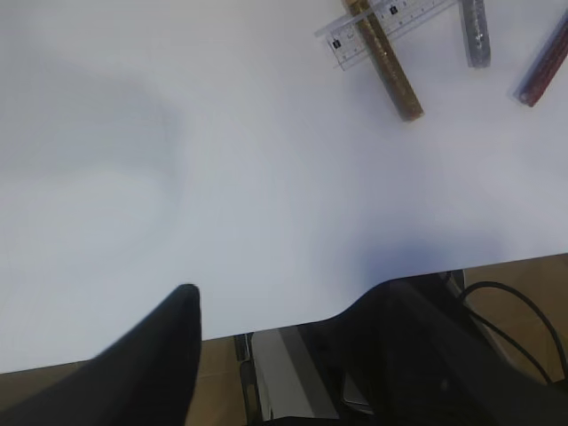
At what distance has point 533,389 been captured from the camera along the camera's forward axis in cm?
7.1

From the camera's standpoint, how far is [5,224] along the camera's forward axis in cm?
30.9

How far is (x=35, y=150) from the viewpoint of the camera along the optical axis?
12.12 inches

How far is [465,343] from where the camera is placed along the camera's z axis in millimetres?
86

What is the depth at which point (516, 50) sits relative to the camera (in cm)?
35.6

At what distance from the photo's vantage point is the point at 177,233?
1.073ft

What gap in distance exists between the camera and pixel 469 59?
0.35 metres

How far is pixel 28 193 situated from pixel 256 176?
16.0 centimetres

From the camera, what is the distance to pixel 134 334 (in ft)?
0.30

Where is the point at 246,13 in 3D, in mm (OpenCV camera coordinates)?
(-28, -136, 321)

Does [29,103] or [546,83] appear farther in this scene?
[546,83]

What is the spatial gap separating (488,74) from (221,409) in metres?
1.17

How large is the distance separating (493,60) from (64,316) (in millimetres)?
384

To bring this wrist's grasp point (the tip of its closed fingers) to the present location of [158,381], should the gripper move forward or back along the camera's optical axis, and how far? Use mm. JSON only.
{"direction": "back", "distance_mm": 34}

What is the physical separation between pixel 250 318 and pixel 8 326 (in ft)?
0.57

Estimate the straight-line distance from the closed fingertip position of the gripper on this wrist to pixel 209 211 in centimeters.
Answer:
21.8

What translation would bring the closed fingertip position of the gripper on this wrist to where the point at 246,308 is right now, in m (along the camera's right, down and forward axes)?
(-0.032, 0.053, 0.219)

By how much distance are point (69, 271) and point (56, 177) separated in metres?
0.07

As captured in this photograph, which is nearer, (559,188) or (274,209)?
(274,209)

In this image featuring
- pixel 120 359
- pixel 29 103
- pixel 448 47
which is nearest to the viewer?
pixel 120 359

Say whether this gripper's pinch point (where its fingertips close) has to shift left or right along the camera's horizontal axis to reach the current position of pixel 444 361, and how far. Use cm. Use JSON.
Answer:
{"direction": "right", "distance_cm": 2.7}

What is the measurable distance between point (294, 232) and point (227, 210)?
55mm

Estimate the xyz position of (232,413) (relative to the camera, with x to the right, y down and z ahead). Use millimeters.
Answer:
(-147, 602, 1236)

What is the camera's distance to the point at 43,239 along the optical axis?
1.029 ft

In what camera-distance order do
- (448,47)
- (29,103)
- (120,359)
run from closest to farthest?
(120,359) → (29,103) → (448,47)

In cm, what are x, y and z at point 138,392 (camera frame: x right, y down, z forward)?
(-2.5, 3.3, 7.5)

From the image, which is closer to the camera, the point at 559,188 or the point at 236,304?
the point at 236,304
